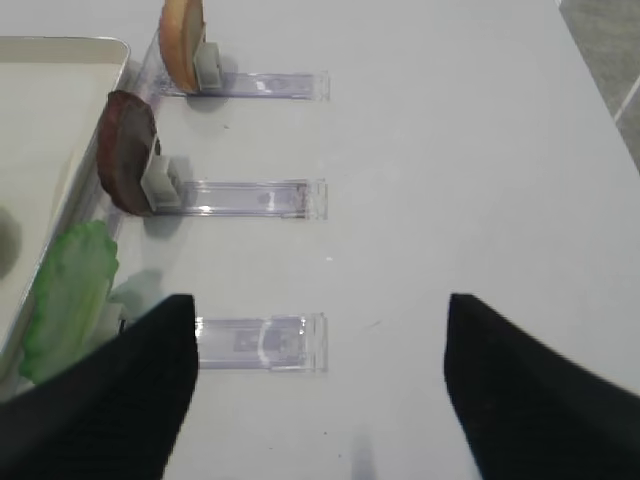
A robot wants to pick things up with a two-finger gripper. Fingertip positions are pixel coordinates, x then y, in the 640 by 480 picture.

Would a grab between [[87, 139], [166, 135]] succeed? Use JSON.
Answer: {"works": true}

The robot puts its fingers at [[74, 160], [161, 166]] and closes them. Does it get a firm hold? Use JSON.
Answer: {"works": true}

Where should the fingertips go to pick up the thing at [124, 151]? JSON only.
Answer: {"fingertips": [[87, 136], [167, 139]]}

